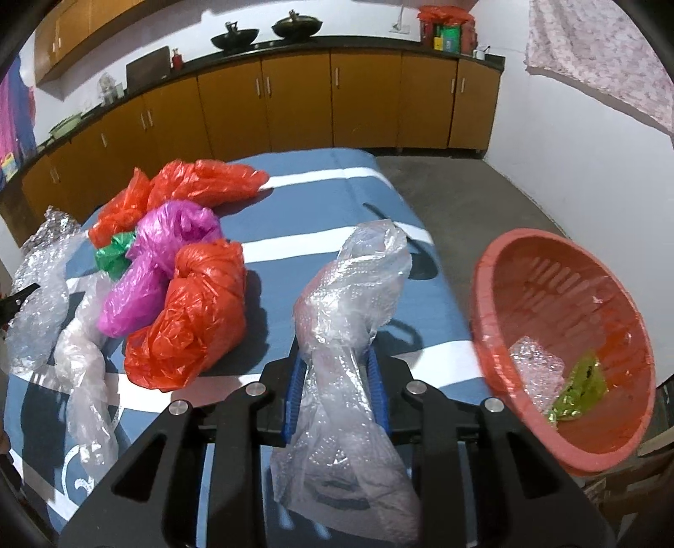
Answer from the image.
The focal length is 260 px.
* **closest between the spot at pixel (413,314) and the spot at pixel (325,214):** The spot at pixel (413,314).
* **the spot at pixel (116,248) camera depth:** 17 centimetres.
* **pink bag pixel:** (164,261)
